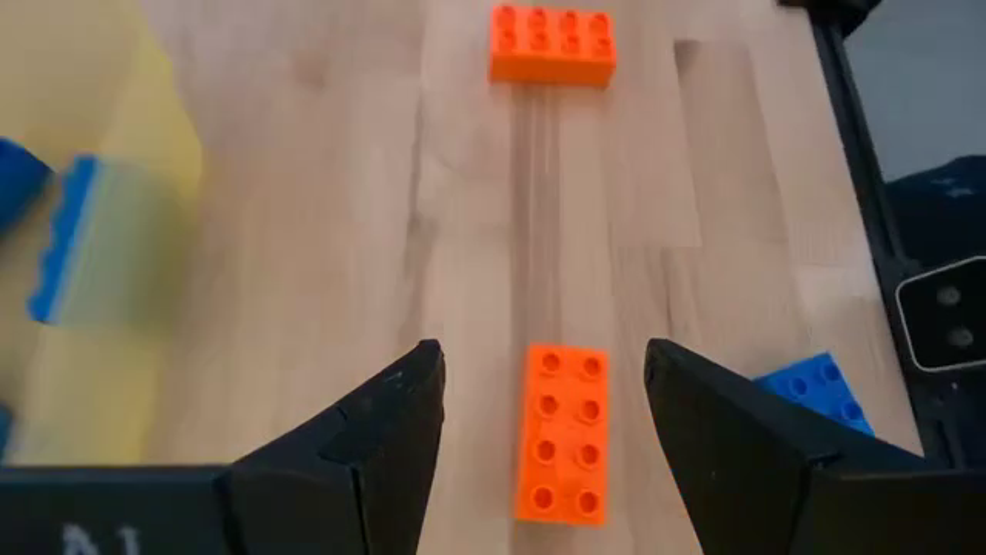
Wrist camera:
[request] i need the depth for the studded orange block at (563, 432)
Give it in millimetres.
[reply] 179
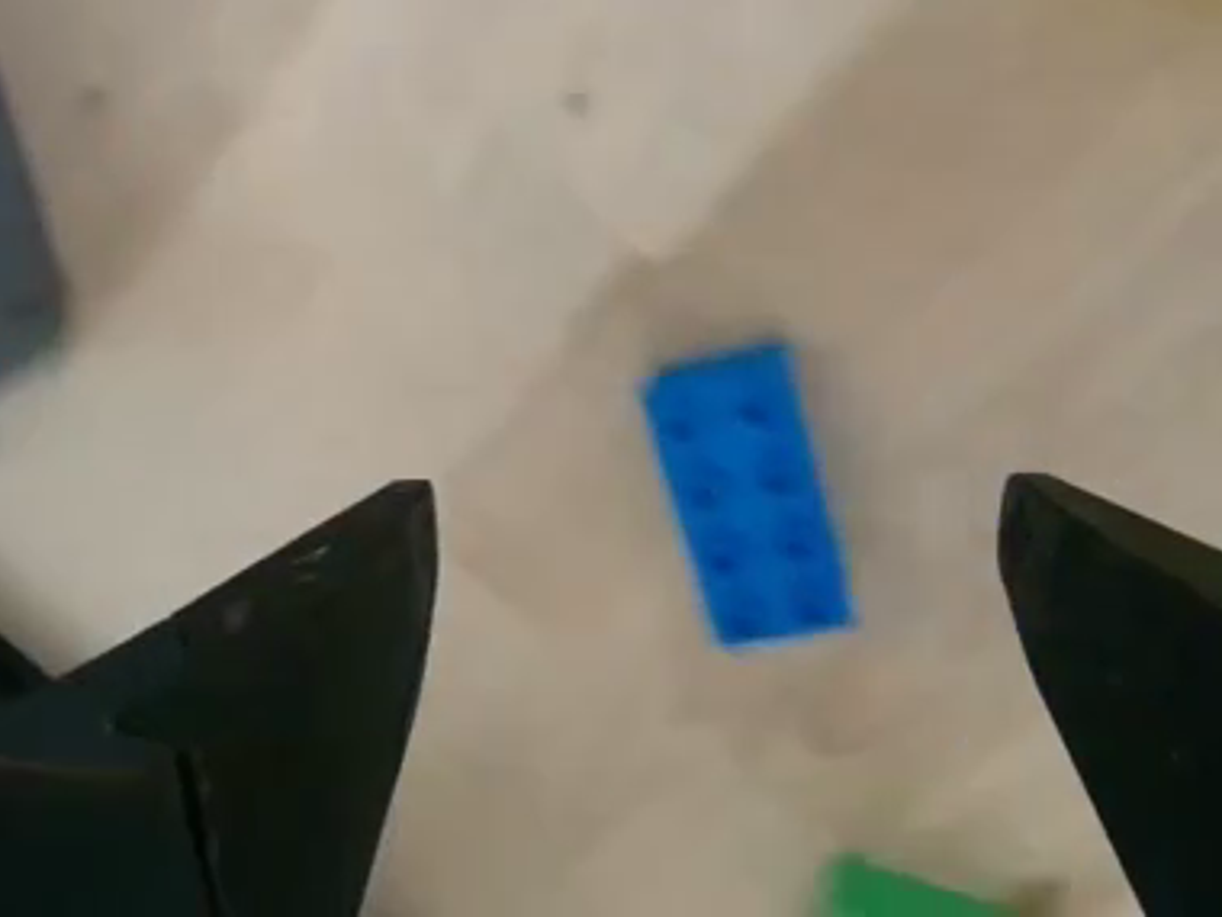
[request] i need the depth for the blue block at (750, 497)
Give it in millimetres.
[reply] 224
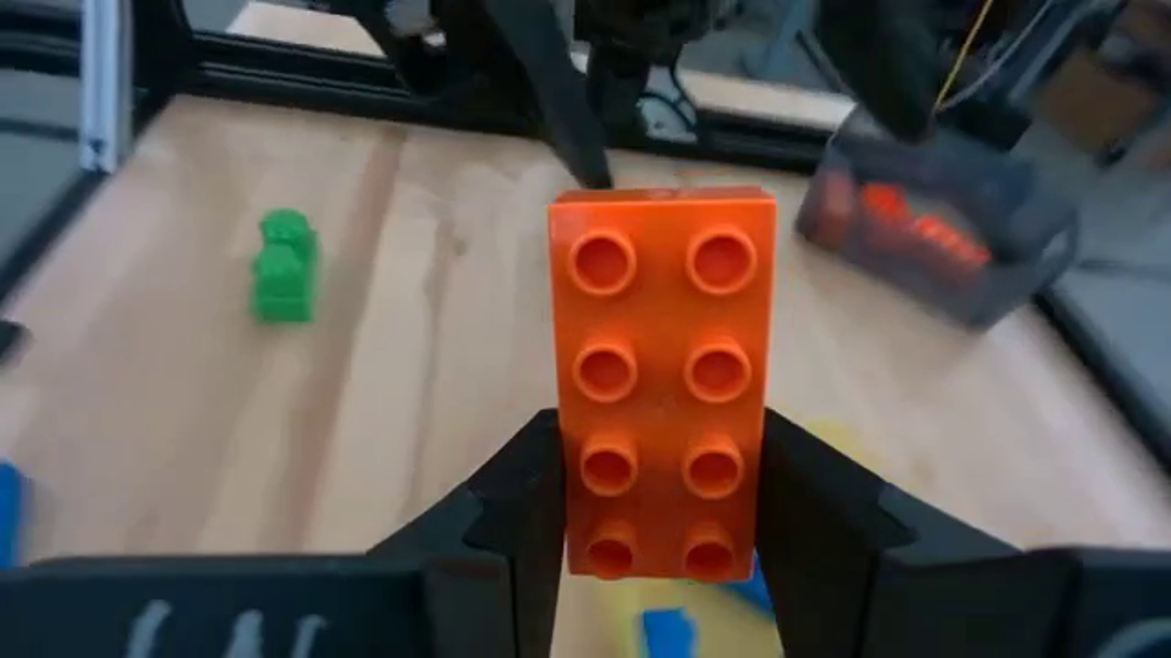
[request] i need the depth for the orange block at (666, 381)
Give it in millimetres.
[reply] 89
